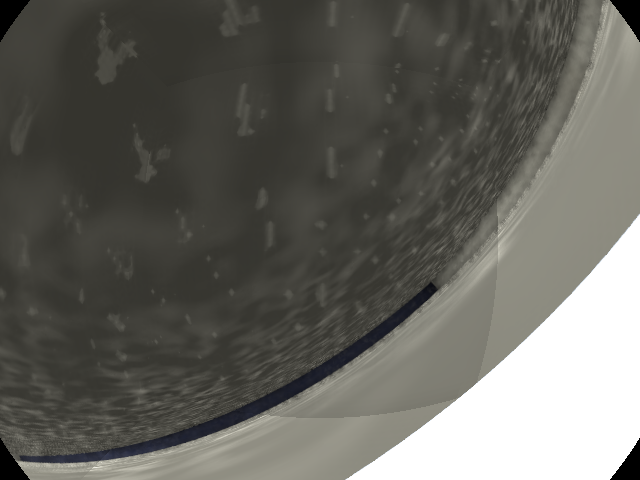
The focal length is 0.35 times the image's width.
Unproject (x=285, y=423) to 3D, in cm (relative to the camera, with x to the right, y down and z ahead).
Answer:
(-1.3, 6.7, 6.3)

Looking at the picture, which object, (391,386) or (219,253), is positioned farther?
(219,253)

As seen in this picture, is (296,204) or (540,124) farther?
(540,124)

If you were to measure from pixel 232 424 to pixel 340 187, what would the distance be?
1.67 meters

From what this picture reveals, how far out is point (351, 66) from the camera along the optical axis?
87mm

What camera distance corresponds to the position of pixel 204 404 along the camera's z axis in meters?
0.50

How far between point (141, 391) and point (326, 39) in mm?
433

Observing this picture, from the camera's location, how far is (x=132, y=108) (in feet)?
0.17

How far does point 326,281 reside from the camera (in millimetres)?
268

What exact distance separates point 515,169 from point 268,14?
1.25 meters

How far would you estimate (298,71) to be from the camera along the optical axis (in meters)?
0.08

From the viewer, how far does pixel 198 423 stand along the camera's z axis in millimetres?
979

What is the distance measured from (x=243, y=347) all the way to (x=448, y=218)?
46.2 cm

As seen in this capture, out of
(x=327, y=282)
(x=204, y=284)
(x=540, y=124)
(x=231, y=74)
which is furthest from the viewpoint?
(x=540, y=124)

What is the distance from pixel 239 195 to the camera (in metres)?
0.11

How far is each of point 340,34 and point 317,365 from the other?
1536 millimetres

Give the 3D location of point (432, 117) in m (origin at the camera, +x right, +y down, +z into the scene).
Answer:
(0.092, -0.101, 0.152)

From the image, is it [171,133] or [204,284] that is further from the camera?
[204,284]

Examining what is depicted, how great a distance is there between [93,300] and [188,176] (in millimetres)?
104

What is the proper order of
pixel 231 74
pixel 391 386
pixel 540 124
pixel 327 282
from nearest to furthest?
pixel 391 386, pixel 231 74, pixel 327 282, pixel 540 124

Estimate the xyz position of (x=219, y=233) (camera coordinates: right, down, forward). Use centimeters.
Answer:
(-5.7, -0.4, 12.0)

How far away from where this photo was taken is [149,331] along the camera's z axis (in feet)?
0.45

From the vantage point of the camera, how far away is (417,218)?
11.93 inches
